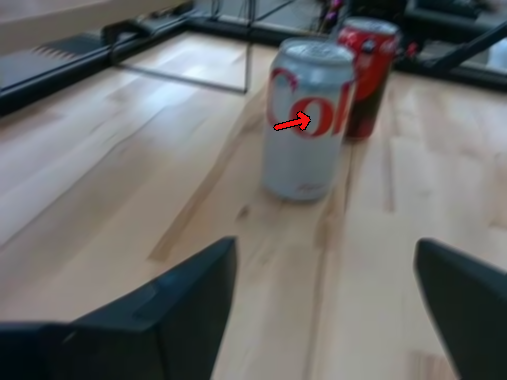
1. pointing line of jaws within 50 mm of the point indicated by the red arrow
Yes
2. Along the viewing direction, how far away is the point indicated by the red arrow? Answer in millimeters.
250
